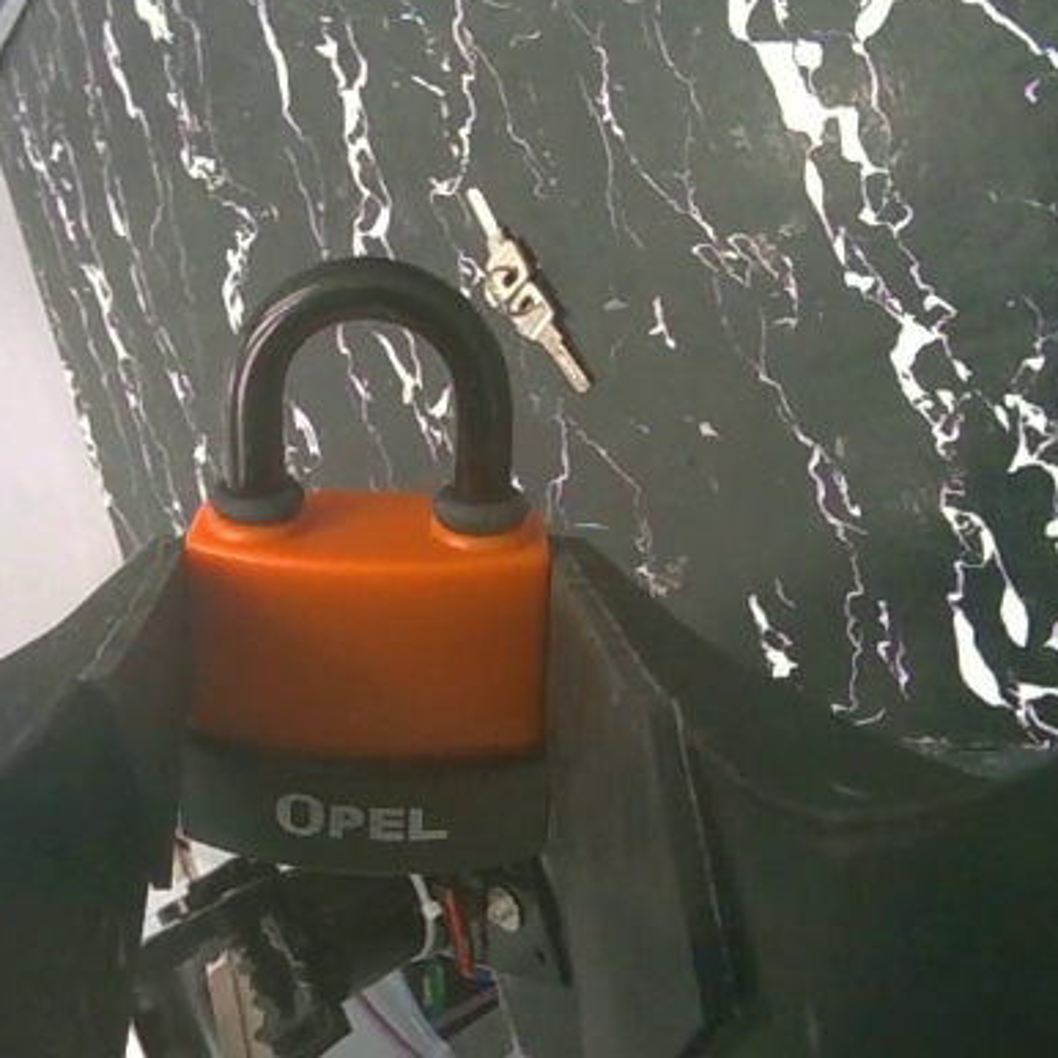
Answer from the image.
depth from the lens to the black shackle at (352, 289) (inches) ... 5.0
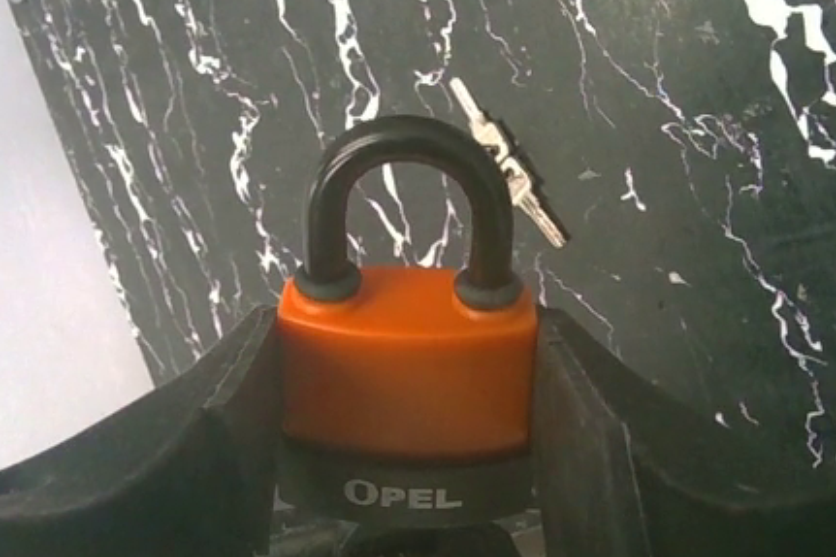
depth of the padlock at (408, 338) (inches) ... 5.1
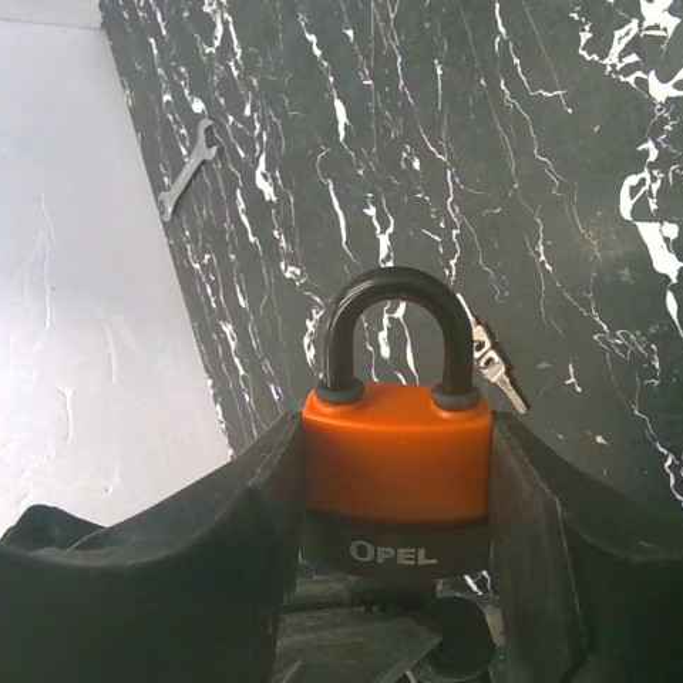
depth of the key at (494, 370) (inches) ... 14.4
